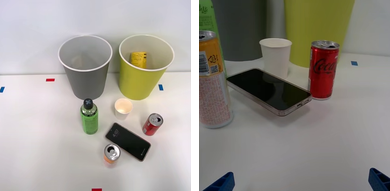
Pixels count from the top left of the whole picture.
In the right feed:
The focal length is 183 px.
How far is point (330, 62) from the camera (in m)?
0.325
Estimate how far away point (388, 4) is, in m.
0.555
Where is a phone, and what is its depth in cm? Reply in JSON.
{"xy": [267, 90], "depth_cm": 31.8}
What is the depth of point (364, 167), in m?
0.244
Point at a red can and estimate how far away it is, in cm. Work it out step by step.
Pixel: (323, 70)
Endpoints: (321, 99), (325, 40)
Span in the image = √((325 − 321)² + (99 − 40)²) = 59 px
True span ≈ 11.1 cm
Depth = focal length × true span / span in the image = 183 × 11.1 / 59 = 34.4 cm
